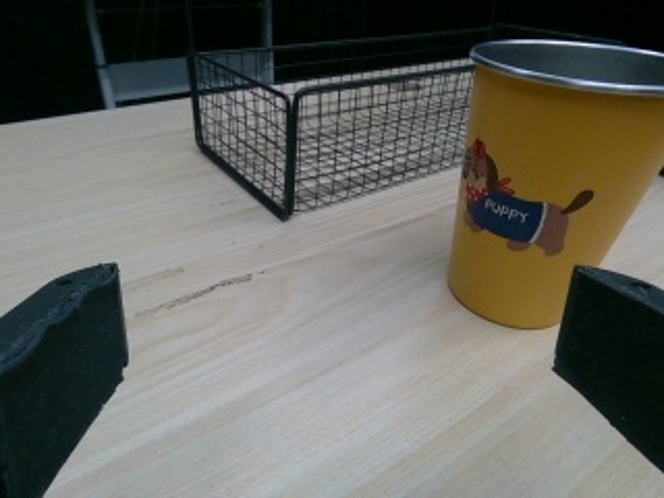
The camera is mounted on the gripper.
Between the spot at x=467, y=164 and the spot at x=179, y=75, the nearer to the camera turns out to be the spot at x=467, y=164.
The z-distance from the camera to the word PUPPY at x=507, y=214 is 18.4 cm.
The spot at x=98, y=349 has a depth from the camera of 7.3 cm.
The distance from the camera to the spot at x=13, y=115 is 165.2 cm.
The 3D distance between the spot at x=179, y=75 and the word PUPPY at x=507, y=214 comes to 212.0 cm.
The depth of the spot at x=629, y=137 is 15.4 cm.
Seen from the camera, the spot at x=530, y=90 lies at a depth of 15.6 cm.
